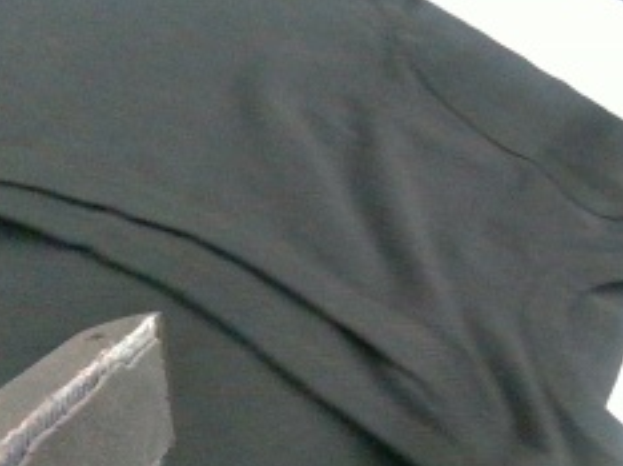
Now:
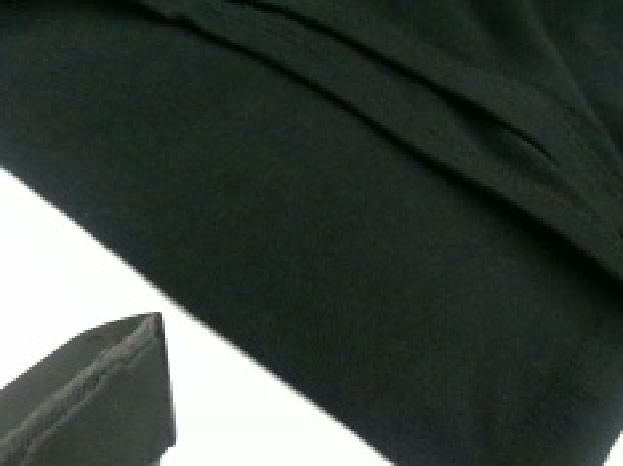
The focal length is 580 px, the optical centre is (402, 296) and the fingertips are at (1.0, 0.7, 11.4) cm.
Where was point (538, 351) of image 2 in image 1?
out of view
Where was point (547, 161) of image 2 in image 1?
[427, 400]
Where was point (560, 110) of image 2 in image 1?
[442, 346]
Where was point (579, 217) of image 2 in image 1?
[455, 458]
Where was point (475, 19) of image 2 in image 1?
[370, 243]
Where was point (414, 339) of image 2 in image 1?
out of view
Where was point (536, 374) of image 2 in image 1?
out of view
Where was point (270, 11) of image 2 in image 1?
[176, 237]
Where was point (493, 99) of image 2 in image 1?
[383, 335]
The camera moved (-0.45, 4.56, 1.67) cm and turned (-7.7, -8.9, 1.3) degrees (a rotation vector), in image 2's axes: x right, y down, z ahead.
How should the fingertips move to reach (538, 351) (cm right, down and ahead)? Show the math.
Match in image 1: out of view, so can't triangulate
Estimated depth ≈ 14.1 cm
Right of the camera = (x - centre x) · depth / focal length = (538 - 402) · 14.1 / 580 = 3.3 cm
Down from the camera = (y - centre y) · depth / focal length = (351 - 296) · 14.1 / 580 = 1.3 cm
Offset = (right, down, depth) - fingertips = (3.3, 1.3, 14.1) - (1.0, 0.7, 11.4) = (2.3, 0.6, 2.7) cm
If I closed now, would that point be between the fingertips? no
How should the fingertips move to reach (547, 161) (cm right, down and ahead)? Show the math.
Match in image 1: (427, 400)
Lens distortion: small
Corrected for the turn = (427, 400) rotated by (7.7, 8.9, -1.3) degrees = (519, 320)
Shift in y = 320 - 161 = 159 px
Pixels from centre = 320 - 296 = 24 px
Depth = (focal length · move down - pixels from centre · move ahead) / shift = (580 · 4.56 - 24 · 1.67) / 159 = (2644.8 - 40.08) / 159 = 2604.72 / 159 = 16.4 cm
Right of the camera = (x - centre x) · depth / focal length = (547 - 402) · 16.4 / 580 = 4.1 cm
Down from the camera = (y - centre y) · depth / focal length = (161 - 296) · 16.4 / 580 = -3.8 cm
Offset = (right, down, depth) - fingertips = (4.1, -3.8, 16.4) - (1.0, 0.7, 11.4) = (3.1, -4.5, 5.0) cm
If I closed now, would that point be between the fingertips? no
